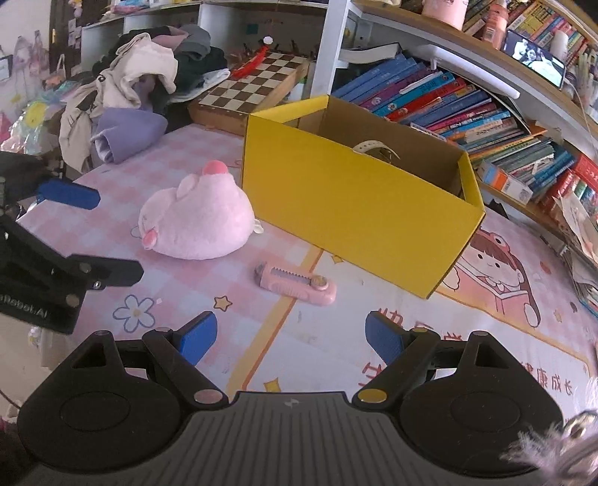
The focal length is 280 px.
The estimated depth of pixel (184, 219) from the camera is 8.6 in.
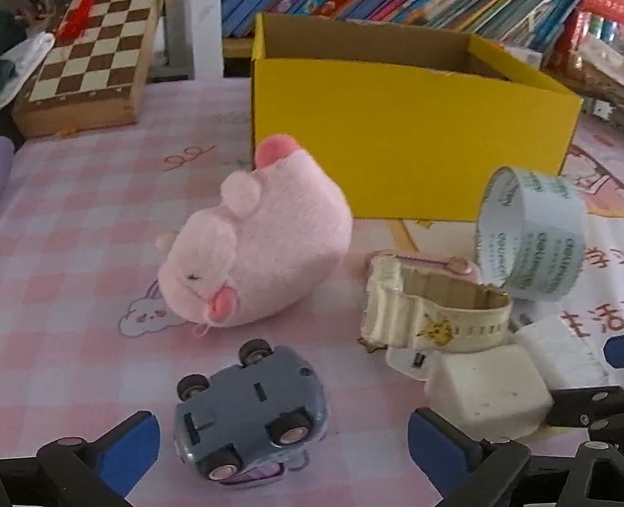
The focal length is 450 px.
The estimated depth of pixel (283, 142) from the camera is 8.8 in.
